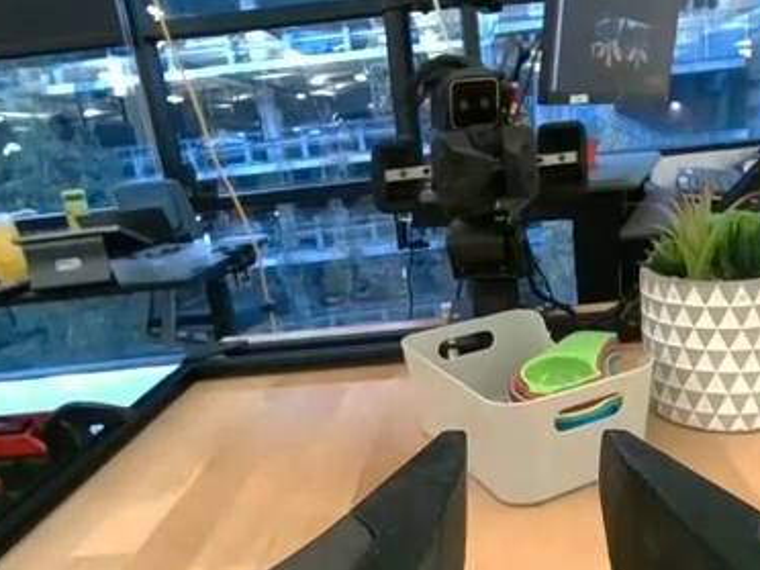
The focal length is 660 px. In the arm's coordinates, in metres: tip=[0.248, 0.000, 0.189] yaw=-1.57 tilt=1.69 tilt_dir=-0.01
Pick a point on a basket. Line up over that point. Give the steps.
Basket: pixel (517, 411)
Spot straight below the gripper: below the image
Gap right in the image ≈ 0.011 m
Gap up in the image ≈ 0.308 m
Image right, in the arm's axes = (cos(yaw), sin(yaw)) = (cos(-1.57), sin(-1.57)) = (0.001, -1.000)
Image up, in the arm's axes = (-sin(yaw), cos(yaw)) = (1.000, 0.001)
Move = gap right × image right + gap up × image up = 0.011 × (0.001, -1.000) + 0.308 × (1.000, 0.001) = (0.308, -0.011) m
Goal = tip + move = (0.248, 0.000) + (0.308, -0.011) = (0.556, -0.011) m
Distance to move = √(0.308² + (-0.011)²) = 0.308 m
Lined up before moving (within 0.02 m)? 0.308 ≥ 0.02, so no
